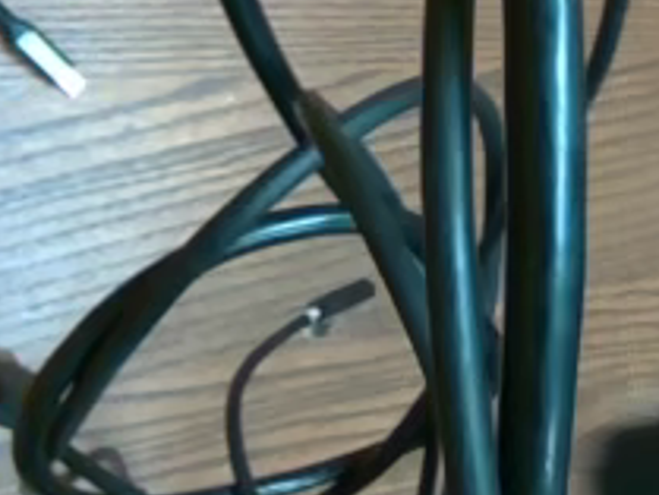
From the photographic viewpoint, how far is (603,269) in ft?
1.770

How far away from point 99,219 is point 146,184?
0.078 ft

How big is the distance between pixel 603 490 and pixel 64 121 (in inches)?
12.52

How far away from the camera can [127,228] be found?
43.4 centimetres

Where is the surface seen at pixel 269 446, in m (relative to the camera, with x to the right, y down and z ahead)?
(-0.023, 0.085, 0.448)

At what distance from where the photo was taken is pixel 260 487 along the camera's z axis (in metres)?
0.442

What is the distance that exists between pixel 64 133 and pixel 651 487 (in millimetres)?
323

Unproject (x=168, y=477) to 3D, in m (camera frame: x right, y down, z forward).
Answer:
(-0.062, 0.092, 0.429)

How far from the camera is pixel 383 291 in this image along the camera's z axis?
47.9cm

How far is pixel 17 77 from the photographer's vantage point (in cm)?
42.3

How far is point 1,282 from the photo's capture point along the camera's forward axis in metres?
0.411

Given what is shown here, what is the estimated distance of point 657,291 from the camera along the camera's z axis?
554 millimetres

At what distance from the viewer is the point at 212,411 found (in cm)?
44.0

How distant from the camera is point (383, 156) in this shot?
487mm

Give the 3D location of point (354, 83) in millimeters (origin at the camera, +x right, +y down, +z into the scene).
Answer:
(14, -76, 486)
